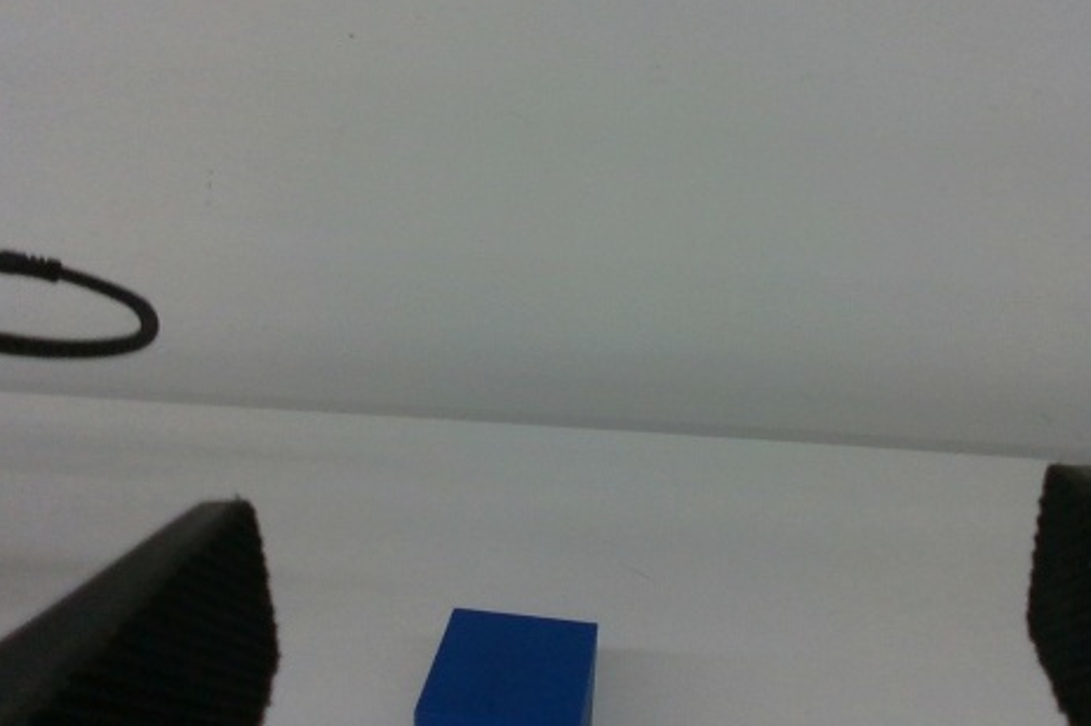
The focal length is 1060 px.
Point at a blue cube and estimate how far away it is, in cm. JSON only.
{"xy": [509, 668], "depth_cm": 36.9}
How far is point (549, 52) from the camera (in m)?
0.58
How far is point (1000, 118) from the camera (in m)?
0.59
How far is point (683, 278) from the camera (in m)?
0.63
